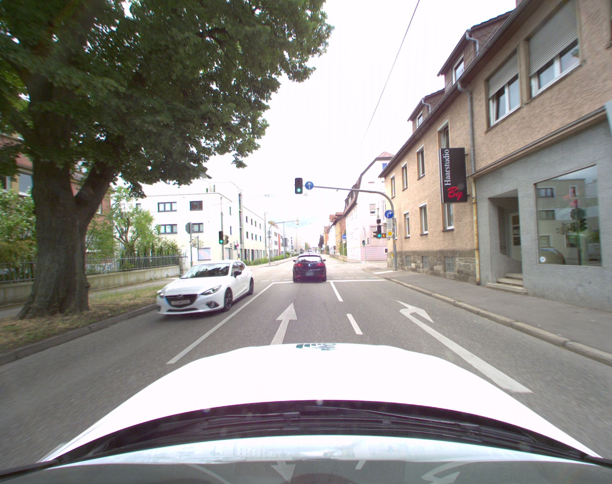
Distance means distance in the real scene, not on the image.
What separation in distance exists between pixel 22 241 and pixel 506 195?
1606cm

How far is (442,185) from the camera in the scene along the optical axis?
910 centimetres

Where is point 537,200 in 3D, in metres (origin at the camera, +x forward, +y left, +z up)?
(6.62, -6.31, 1.09)

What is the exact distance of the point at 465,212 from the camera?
9307 millimetres

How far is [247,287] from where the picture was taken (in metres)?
9.06

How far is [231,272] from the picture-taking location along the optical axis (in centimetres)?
904

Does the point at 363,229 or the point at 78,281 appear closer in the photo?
the point at 78,281

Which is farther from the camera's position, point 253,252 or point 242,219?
point 253,252

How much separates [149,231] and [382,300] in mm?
19185

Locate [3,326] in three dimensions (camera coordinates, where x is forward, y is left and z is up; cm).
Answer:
(515, 610, -168)

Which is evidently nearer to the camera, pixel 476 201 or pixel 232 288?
pixel 232 288

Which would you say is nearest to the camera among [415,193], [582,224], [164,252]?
[582,224]

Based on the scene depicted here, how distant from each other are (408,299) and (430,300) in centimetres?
62

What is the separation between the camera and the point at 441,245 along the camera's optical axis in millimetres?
11167

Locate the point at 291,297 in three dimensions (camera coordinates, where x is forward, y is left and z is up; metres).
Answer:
(8.40, 0.47, -1.86)

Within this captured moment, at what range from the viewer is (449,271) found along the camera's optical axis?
10.5 meters

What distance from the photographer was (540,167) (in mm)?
6143

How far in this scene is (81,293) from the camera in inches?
248

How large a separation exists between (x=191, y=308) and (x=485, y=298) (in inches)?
313

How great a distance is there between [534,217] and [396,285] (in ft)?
17.2

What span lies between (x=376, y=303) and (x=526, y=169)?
211 inches

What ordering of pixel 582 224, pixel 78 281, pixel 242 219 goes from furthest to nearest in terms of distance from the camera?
pixel 242 219
pixel 78 281
pixel 582 224

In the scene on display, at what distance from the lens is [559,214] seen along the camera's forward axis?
596 cm
